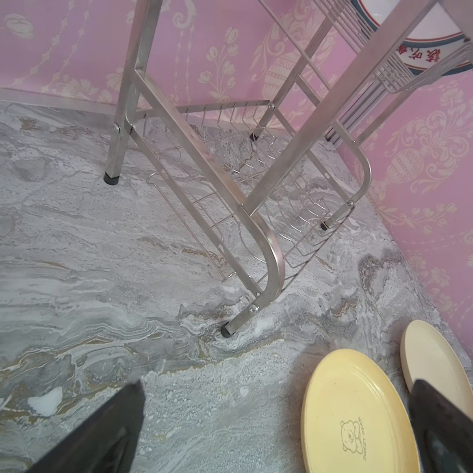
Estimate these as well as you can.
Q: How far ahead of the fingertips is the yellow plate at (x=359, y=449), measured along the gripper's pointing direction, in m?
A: 0.142 m from the fingertips.
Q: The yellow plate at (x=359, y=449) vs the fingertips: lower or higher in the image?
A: The yellow plate at (x=359, y=449) is lower in the image.
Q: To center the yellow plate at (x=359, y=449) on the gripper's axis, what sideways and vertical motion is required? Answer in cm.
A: It's 11.1 cm to the right and 30.3 cm down in the gripper's frame.
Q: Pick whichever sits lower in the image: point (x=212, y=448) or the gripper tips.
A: Point (x=212, y=448) is lower in the image.
